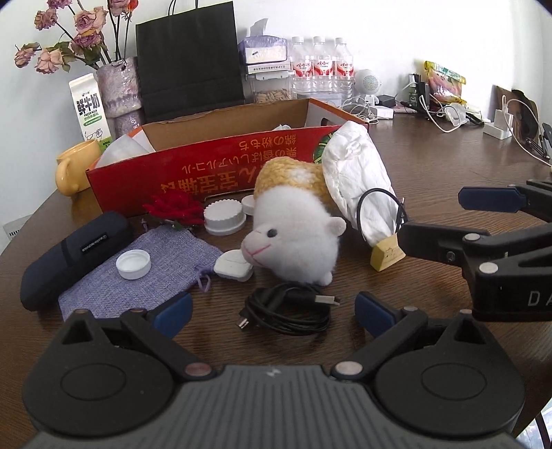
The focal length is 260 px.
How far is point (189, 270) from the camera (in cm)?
18.6
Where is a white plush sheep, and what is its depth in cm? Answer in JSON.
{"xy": [293, 238], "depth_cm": 15.2}
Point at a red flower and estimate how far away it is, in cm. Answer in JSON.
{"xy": [174, 209], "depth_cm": 21.7}
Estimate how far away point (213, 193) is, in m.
0.276
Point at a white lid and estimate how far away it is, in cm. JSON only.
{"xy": [224, 217], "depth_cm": 22.7}
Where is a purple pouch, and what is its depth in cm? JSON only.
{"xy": [127, 296], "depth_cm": 16.5}
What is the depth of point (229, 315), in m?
0.162
